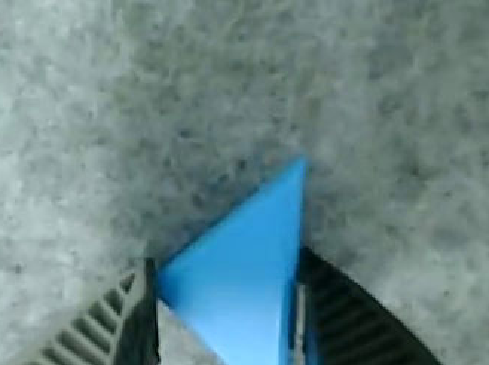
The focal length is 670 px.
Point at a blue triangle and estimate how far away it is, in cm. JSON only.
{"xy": [229, 285], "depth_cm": 11.4}
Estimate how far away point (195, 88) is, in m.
0.103
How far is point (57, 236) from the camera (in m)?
0.114
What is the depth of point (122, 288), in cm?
10.9
